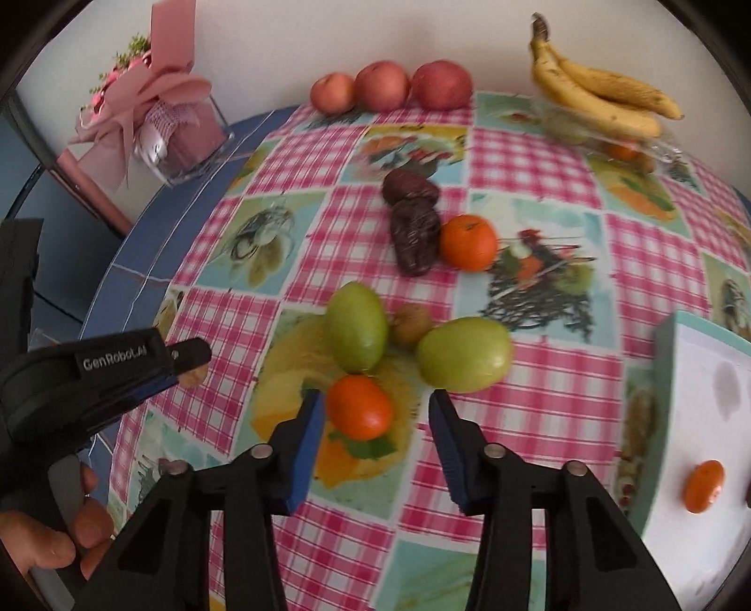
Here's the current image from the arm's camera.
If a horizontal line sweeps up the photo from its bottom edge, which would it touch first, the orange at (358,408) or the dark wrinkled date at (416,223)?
the orange

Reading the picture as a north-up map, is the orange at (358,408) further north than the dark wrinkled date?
no

